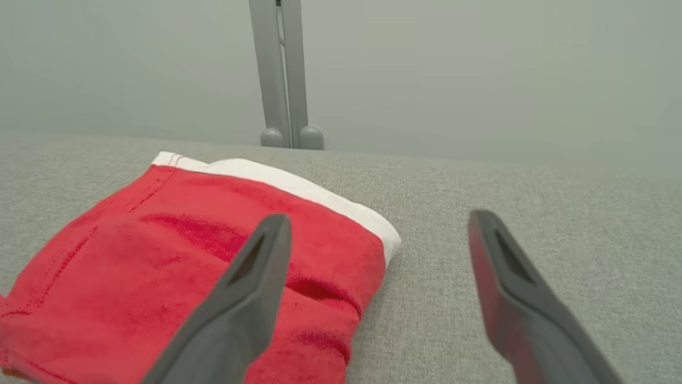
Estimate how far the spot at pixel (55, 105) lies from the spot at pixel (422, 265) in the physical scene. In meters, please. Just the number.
0.801

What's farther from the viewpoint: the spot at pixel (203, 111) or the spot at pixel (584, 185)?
spot at pixel (203, 111)

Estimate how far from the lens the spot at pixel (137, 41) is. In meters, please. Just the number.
0.725

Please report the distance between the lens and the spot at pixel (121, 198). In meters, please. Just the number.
0.256

